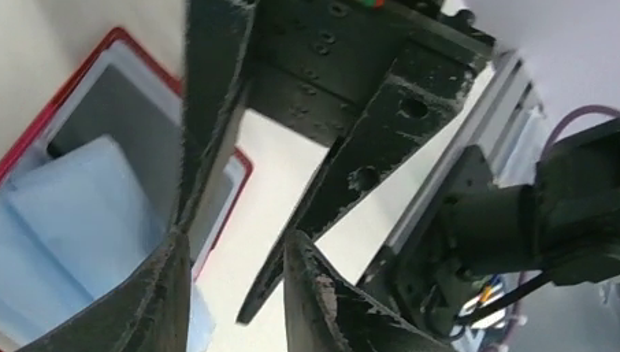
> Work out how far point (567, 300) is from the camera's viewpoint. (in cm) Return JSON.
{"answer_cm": 62.8}
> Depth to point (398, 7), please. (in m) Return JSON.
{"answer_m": 0.158}
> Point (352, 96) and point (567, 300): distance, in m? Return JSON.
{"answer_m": 0.522}
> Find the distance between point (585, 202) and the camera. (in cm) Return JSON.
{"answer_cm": 37.4}
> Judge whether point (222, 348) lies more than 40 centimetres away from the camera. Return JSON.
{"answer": false}
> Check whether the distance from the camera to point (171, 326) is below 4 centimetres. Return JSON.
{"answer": false}
